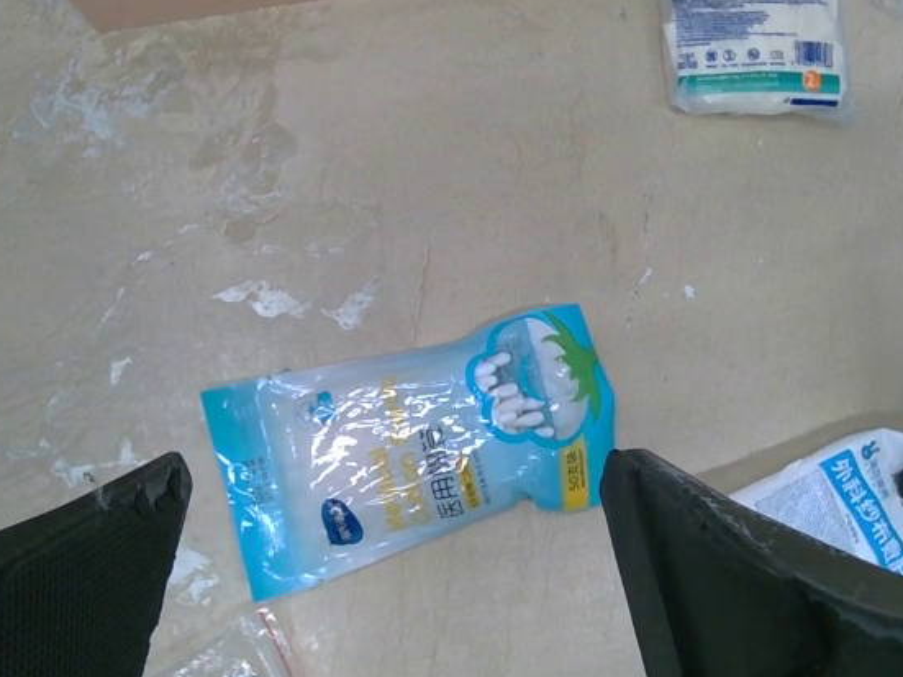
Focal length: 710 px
Given the white printed packet at (751, 9) and the glossy blue packet at (381, 448), the closer one to the gripper is the glossy blue packet.
